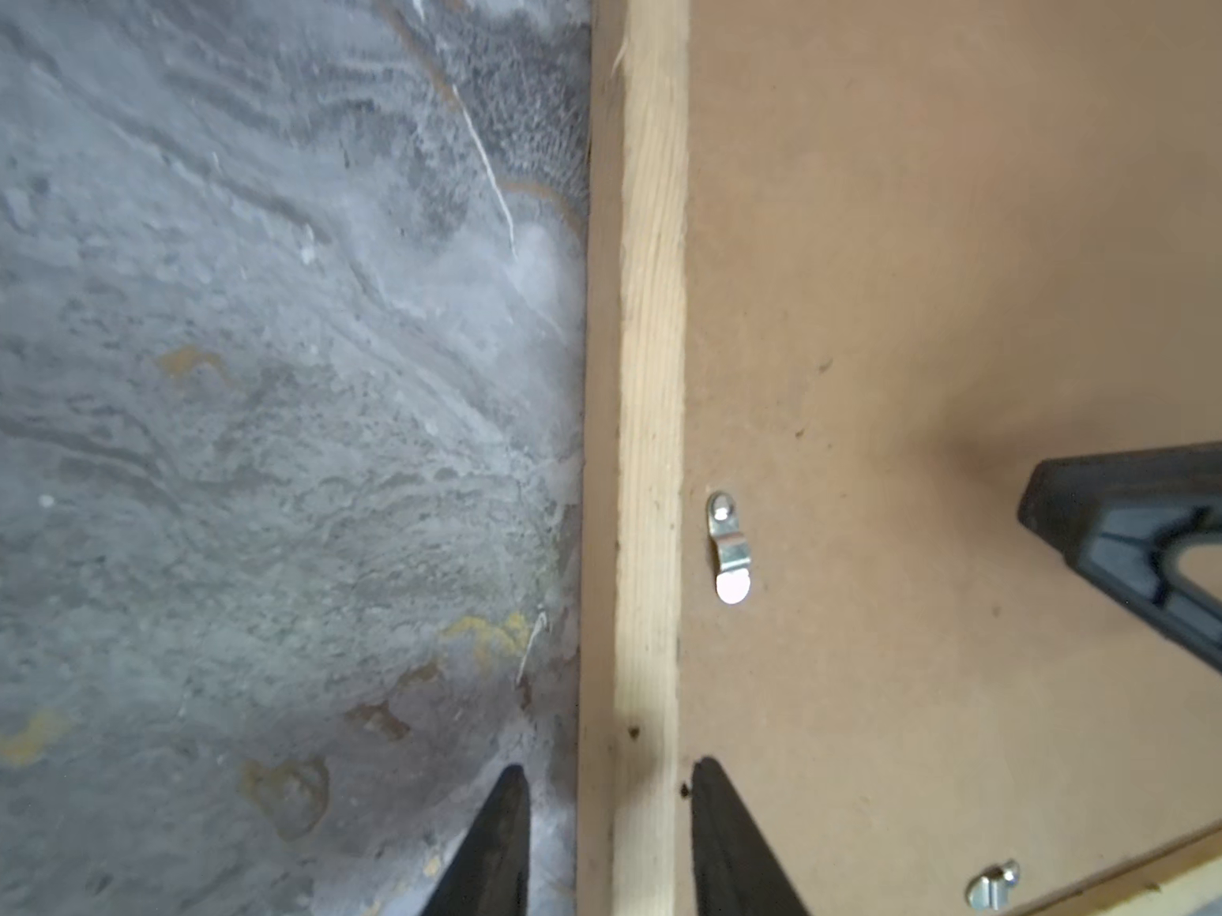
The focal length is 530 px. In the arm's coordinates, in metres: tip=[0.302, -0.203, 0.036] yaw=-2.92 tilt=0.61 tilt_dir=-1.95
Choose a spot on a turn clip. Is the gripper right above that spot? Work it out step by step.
Turn clip: pixel (728, 549)
Going straight down, the gripper lands at: (579, 763)
Gap right in the picture ≈ 0.036 m
Gap up in the picture ≈ 0.038 m
Picture right, in the arm's axes = (cos(yaw), sin(yaw)) = (cos(-2.92), sin(-2.92)) = (-0.976, -0.220)
Picture up, in the arm's axes = (-sin(yaw), cos(yaw)) = (0.220, -0.976)
Move = gap right × picture right + gap up × picture up = 0.036 × (-0.976, -0.220) + 0.038 × (0.220, -0.976) = (-0.027, -0.045) m
New position = tip + move = (0.302, -0.203) + (-0.027, -0.045) = (0.275, -0.248) m
Length of the move = √((-0.027)² + (-0.045)²) = 0.052 m
Lined up (within 0.02 m)? 0.052 ≥ 0.02, so no
